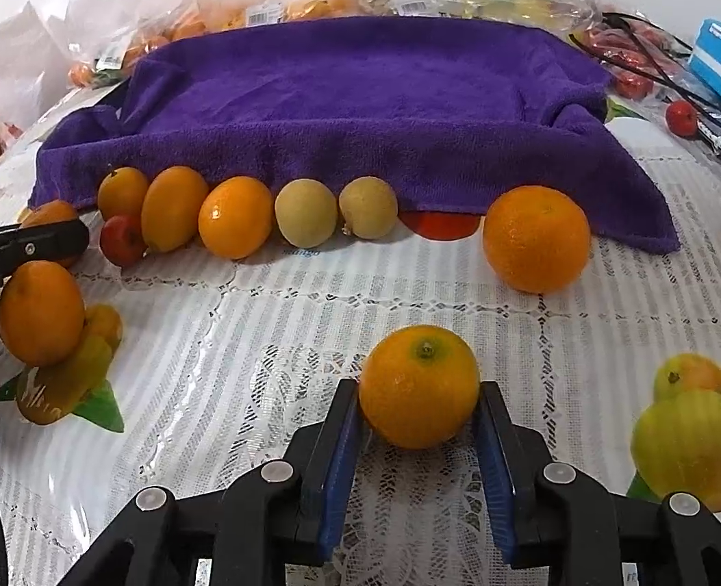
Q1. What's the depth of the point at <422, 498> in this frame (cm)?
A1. Depth: 10.4 centimeters.

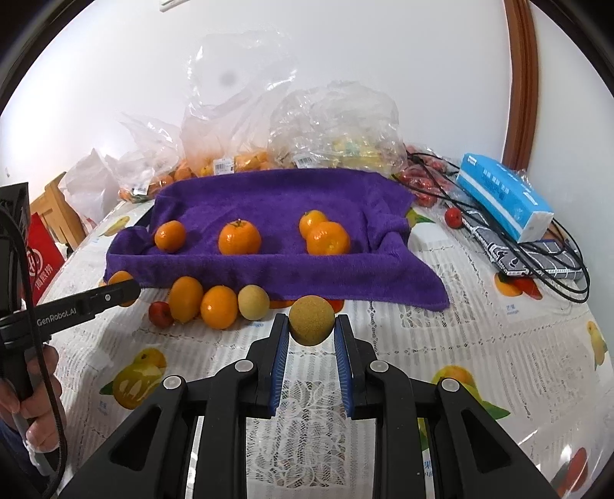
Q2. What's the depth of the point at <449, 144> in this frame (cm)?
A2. Depth: 42.6 centimeters.

